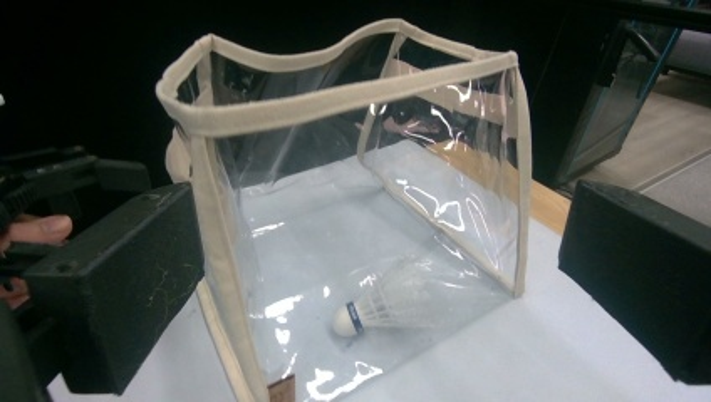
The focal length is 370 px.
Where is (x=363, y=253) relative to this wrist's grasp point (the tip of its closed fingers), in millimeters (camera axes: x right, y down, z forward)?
(-1, 47, 258)

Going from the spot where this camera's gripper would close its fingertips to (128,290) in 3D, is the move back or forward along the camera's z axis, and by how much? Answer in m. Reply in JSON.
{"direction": "back", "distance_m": 0.049}

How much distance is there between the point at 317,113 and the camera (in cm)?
14.8

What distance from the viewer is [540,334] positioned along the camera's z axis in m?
0.300

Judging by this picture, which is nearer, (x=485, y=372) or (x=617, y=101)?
(x=485, y=372)

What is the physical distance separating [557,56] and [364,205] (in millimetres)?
1125

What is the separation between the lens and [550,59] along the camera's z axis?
47.64 inches

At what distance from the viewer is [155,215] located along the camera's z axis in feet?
0.235

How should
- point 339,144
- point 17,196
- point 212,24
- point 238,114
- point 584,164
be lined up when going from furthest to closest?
point 584,164, point 212,24, point 339,144, point 17,196, point 238,114

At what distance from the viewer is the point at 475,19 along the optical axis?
931 mm

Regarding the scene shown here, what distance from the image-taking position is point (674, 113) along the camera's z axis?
246.6cm

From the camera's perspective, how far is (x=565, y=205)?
1.544 ft

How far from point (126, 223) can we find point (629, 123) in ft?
7.252

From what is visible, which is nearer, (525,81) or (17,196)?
(17,196)

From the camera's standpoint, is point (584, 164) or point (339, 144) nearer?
point (339, 144)

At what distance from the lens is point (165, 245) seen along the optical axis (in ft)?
0.245

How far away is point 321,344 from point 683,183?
2.210 m

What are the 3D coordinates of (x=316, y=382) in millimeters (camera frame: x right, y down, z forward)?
(-28, 133, 265)

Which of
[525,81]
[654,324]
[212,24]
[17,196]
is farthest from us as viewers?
[525,81]

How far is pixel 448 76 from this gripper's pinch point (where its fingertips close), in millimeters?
128

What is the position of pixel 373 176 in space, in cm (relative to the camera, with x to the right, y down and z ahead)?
(2.3, -3.1, 46.9)

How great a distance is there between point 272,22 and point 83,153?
41.3 centimetres

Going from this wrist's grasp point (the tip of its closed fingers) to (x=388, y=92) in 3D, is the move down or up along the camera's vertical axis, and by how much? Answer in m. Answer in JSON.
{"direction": "up", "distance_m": 0.058}

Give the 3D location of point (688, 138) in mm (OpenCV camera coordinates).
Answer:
(1993, -374, 2164)

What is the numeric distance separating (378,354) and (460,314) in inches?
3.22

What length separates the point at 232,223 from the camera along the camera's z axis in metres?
0.154

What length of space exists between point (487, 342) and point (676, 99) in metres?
3.375
